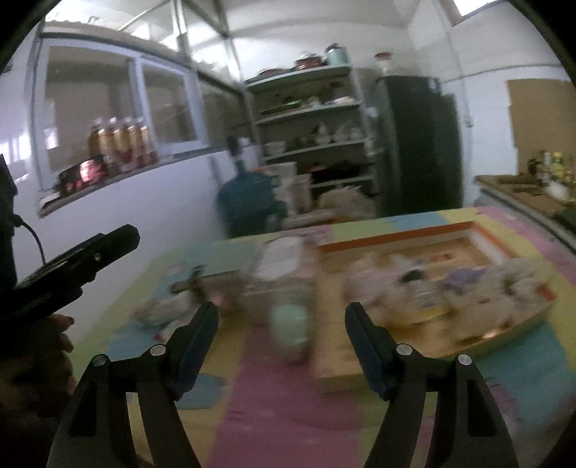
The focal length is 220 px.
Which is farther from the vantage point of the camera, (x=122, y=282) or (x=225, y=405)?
(x=122, y=282)

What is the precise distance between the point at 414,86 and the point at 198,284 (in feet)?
6.572

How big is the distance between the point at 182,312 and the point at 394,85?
1969 millimetres

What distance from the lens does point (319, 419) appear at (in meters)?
0.142

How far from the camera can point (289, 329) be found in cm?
20.3

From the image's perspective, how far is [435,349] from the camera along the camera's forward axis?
0.162 meters

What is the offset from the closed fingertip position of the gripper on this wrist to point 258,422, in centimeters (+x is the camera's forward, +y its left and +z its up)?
(2.0, 2.3, -11.8)

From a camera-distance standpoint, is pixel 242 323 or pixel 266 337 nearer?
pixel 266 337

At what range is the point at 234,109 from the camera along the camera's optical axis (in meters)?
1.751

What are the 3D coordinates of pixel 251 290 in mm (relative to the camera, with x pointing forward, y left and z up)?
(243, 37, -50)

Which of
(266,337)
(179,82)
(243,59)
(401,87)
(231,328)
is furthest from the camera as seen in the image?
(243,59)

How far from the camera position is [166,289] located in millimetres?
405

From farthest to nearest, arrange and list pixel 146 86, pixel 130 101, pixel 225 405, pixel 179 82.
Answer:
1. pixel 179 82
2. pixel 146 86
3. pixel 130 101
4. pixel 225 405

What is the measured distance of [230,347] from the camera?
0.788ft

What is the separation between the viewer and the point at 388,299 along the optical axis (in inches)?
7.53

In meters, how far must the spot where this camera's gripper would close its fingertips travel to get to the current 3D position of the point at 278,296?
0.106

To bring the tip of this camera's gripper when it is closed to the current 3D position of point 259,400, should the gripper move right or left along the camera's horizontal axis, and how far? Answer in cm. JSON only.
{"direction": "left", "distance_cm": 2.4}

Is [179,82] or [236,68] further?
[236,68]

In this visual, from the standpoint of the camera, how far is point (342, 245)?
1.115 ft

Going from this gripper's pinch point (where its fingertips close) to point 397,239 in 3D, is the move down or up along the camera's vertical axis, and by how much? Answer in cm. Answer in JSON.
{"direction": "up", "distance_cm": 4.6}

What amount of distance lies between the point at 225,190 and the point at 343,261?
2.831 feet

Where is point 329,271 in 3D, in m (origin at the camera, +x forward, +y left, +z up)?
(0.328, -0.069, -0.038)

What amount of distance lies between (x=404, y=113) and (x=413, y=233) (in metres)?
1.671

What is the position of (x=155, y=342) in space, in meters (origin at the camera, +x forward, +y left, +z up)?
(0.267, 0.191, -0.143)

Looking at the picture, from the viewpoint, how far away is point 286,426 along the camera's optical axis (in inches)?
5.59

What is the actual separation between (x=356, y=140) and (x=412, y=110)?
59.5 centimetres

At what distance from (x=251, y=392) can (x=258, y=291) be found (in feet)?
0.357
